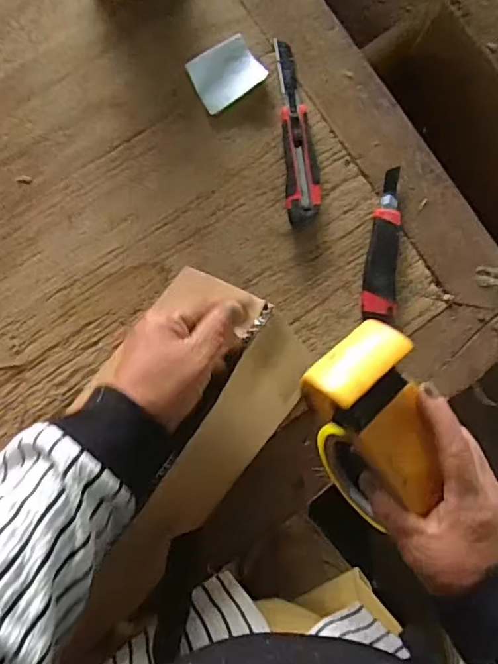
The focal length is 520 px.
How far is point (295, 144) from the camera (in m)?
0.603
